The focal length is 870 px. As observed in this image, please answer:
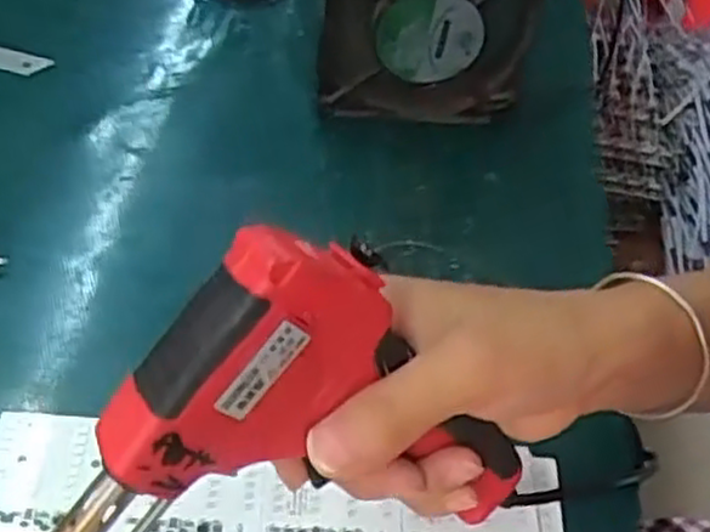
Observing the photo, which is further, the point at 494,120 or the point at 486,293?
the point at 494,120

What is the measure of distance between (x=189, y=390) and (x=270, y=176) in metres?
0.26

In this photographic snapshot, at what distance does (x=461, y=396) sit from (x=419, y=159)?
0.26 m

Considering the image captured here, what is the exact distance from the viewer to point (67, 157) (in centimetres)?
48.2

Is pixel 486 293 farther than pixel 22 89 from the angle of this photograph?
No

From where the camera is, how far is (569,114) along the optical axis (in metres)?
0.58

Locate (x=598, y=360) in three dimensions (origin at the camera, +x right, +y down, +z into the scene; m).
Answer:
(0.082, 0.032, 0.297)

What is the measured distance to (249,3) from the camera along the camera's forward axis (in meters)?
0.58

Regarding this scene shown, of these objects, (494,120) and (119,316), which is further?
(494,120)

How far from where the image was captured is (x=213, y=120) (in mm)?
518

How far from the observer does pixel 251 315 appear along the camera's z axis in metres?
0.24

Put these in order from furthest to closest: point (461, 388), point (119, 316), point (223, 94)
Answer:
1. point (223, 94)
2. point (119, 316)
3. point (461, 388)

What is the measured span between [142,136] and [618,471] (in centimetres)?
30.9

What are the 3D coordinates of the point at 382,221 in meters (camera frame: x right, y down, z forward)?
(0.015, -0.024, 0.480)

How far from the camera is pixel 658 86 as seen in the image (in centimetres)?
105.4

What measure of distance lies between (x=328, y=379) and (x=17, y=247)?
0.771ft

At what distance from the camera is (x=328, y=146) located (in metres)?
0.51

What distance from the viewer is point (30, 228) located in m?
0.44

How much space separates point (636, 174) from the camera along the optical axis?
1003 millimetres

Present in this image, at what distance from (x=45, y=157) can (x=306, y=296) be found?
0.953ft

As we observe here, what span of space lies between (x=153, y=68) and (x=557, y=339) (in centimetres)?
34.7

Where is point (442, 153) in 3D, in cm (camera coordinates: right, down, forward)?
(5.2, -6.6, 51.7)

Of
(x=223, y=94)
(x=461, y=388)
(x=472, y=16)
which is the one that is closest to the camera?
(x=461, y=388)
